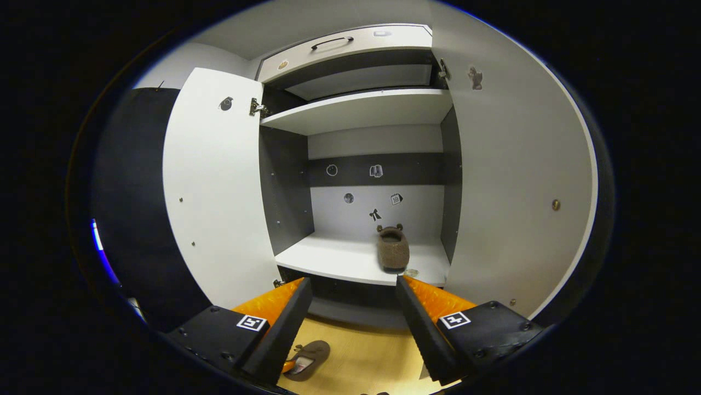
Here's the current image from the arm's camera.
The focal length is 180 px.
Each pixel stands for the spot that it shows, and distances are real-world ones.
pixel <409, 158>–pixel <453, 195> distance ... 21cm
farther target (pixel <413, 318>, pixel <397, 107>) ... pixel <397, 107>
pixel <397, 107> to pixel <480, 274> dist ... 44cm
distance camera to pixel <335, 292> ... 55cm
